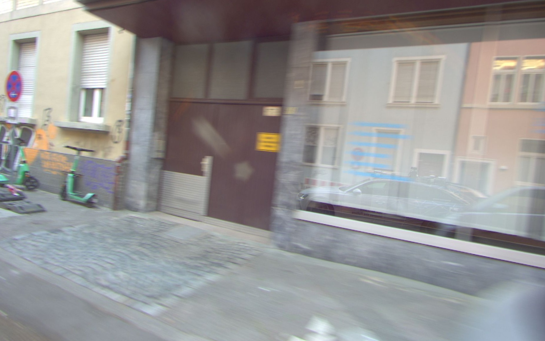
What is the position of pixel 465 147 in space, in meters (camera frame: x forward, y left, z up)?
(4.13, -2.62, 0.30)

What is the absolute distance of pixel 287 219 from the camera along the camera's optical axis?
4.69m

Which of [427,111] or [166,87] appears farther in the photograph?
[166,87]

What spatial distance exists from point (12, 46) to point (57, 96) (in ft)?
9.09

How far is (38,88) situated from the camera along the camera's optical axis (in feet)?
26.6

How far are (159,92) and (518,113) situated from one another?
5933 millimetres

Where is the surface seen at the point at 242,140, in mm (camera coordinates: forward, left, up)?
(5594, 535, 510)

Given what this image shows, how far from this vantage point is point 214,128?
19.2 ft

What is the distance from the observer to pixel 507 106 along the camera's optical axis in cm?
392

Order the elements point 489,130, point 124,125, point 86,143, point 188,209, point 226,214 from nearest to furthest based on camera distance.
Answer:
point 489,130 → point 226,214 → point 188,209 → point 124,125 → point 86,143

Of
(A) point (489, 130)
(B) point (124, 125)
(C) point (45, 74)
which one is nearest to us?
(A) point (489, 130)

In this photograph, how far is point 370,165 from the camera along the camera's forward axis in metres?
4.19

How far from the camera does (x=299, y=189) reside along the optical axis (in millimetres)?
4678

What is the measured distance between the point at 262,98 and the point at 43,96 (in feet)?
20.5

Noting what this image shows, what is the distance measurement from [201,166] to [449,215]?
4.29 metres

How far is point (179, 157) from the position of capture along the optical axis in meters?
6.26

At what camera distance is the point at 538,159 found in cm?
379

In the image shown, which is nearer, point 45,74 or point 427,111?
point 427,111

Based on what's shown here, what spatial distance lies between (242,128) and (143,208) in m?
2.58

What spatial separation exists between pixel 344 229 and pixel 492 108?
97.1 inches

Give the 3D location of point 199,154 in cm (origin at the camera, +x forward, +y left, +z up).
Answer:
(603, 142, 31)

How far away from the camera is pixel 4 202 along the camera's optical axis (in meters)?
5.66
